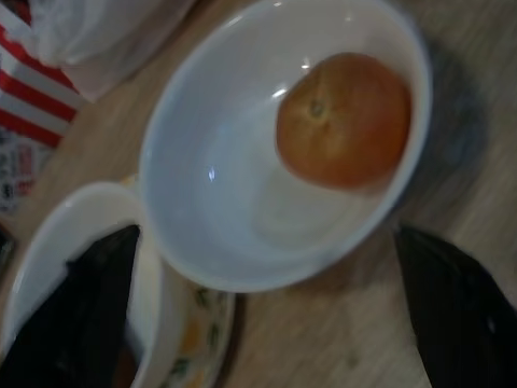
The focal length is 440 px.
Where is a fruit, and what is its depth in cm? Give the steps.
Location: (344, 120)
Endpoints: (329, 188), (358, 54)
Size in pixels = √((358 − 329)² + (188 − 54)²) = 137 px
Physical size ≈ 5.9 cm
Distance = focal length × physical size ÷ size in pixels = 440 × 5.9 ÷ 137 = 18.9 cm
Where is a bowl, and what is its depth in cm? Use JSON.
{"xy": [205, 178], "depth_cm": 25.7}
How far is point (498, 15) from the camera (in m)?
0.201
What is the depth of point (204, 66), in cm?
25.3
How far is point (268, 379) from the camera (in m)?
0.216
